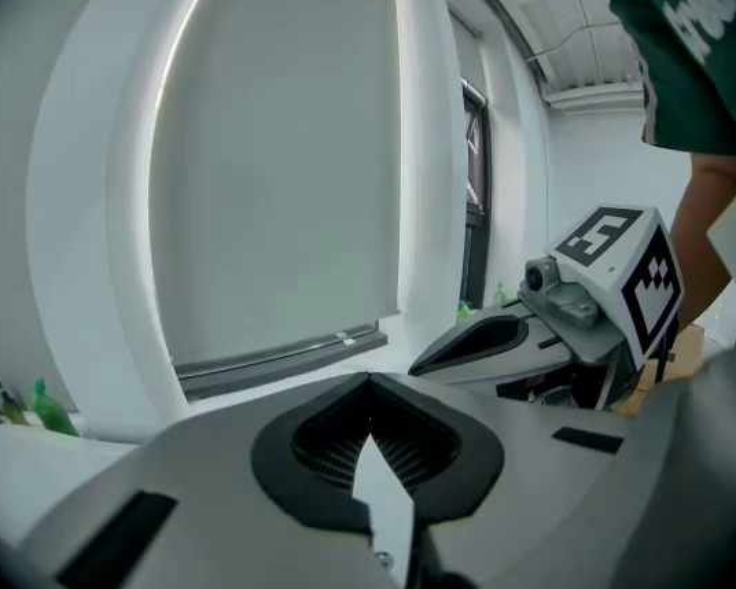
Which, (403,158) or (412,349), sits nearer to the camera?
(403,158)

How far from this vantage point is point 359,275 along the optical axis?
2.194 feet

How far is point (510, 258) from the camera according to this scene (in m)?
1.12

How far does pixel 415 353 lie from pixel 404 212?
0.54 metres

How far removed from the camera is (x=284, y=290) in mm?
557

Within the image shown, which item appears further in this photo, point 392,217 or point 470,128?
point 470,128

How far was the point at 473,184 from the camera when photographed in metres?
1.17

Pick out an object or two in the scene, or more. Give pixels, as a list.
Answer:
- window blind (283, 158)

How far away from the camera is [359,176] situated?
582 mm

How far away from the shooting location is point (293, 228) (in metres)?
0.53

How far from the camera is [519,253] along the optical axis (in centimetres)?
107.2

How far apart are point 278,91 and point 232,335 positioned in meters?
0.69

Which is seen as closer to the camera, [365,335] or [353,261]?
[353,261]

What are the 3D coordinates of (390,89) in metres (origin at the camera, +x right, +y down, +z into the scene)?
(0.083, -0.728, 0.535)

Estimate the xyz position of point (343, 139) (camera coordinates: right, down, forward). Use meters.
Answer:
(-0.073, -0.464, 0.519)

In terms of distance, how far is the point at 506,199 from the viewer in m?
1.06

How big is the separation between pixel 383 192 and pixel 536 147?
133.8 cm

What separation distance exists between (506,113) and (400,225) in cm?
118.8
